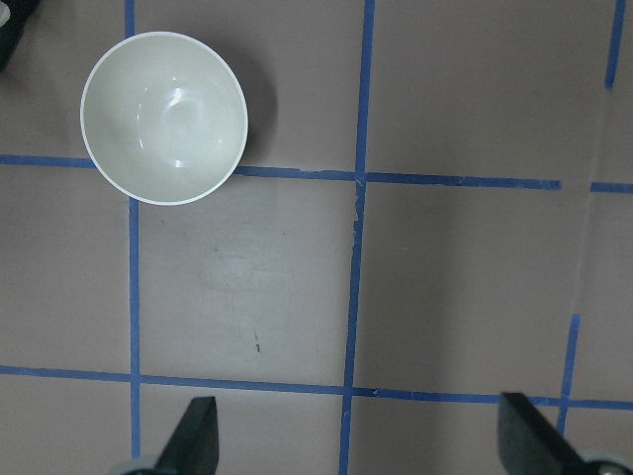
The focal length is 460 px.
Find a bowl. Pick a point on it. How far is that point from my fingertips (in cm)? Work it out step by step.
Where the fingertips would meet: at (354, 404), depth ≈ 16.0 cm
Bowl: at (163, 114), depth ≈ 47.1 cm
Forward = object depth − fingertip depth = 47.1 − 16.0 = 31.1 cm
Right of the fingertips ≈ -17.2 cm
Down from the fingertips ≈ -18.6 cm
Total distance = √(forward² + right² + down²) = √(31.1² + (-17.2)² + (-18.6)²) = 40.1 cm
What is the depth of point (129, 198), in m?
0.49
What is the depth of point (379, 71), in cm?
45.9
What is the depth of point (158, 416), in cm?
52.5
